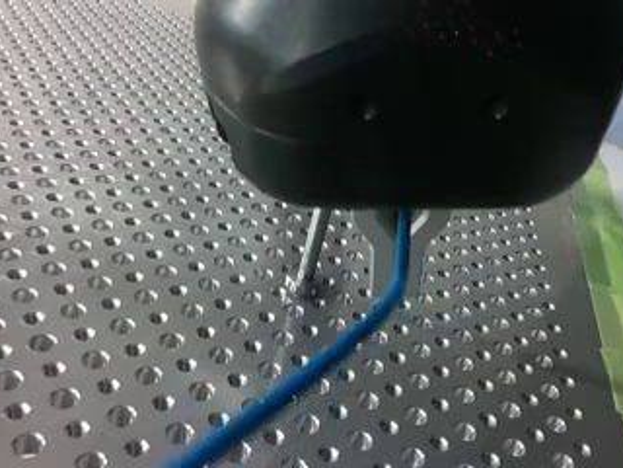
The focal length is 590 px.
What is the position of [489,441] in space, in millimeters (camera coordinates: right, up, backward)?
(69, -81, -224)

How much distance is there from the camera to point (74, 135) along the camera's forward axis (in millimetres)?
368

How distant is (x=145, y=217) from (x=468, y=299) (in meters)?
0.17

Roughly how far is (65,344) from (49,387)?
2.1 centimetres

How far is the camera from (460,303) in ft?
0.99

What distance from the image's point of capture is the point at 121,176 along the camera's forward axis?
33.3cm

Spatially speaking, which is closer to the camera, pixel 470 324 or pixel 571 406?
pixel 571 406

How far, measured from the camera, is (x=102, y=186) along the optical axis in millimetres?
321

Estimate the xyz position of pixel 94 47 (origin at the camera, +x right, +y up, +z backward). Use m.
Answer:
(-0.174, 0.149, -0.495)

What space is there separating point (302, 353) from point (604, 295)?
202 millimetres

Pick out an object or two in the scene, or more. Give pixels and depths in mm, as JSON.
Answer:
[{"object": "thin post", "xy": [314, 250], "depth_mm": 271}]

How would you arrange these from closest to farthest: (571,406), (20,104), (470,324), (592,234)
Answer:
(571,406)
(470,324)
(20,104)
(592,234)

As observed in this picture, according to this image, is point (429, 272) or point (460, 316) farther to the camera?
point (429, 272)

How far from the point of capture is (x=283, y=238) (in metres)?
0.32

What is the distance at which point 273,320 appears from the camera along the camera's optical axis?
26.2 centimetres

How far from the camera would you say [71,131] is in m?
0.37

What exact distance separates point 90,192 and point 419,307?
17.8 cm

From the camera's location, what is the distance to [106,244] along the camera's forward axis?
280 mm
